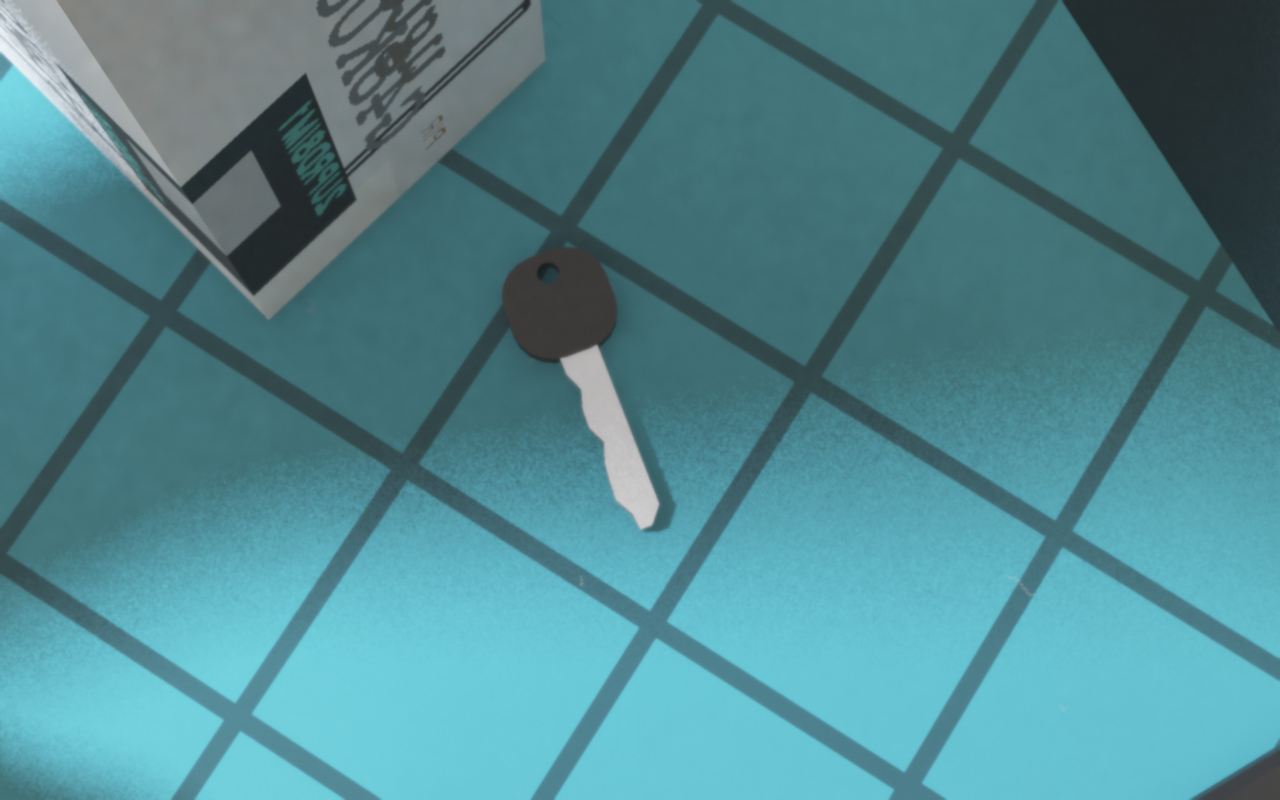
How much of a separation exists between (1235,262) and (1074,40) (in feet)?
0.374

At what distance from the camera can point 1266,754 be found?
1.183ft

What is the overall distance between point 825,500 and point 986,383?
1.43 inches

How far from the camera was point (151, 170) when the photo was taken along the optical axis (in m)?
0.320

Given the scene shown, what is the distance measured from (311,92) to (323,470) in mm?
85

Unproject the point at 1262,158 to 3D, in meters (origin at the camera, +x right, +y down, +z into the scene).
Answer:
(0.078, -0.030, 0.264)

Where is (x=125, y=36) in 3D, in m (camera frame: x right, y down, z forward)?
(-0.062, -0.044, 0.252)

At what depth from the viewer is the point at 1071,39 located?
1.283 ft

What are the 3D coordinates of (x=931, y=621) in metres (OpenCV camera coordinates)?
(0.051, 0.039, 0.369)

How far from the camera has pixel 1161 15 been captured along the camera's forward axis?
0.269 m

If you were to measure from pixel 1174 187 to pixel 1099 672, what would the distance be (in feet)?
0.296

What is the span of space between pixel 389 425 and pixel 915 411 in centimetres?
9.4

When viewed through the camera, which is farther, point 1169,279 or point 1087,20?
point 1169,279

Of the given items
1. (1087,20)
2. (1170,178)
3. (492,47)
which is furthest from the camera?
(1170,178)

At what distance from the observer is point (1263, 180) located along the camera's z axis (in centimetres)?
26.7

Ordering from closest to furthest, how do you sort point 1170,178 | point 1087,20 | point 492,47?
point 1087,20 < point 492,47 < point 1170,178

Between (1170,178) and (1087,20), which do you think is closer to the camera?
(1087,20)

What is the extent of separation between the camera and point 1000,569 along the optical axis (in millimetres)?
371

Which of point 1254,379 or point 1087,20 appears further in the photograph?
point 1254,379

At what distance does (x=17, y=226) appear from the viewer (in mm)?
381

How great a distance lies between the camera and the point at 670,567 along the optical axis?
0.370 m

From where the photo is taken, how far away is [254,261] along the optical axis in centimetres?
34.8

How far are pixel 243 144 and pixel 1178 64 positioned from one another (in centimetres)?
13.2
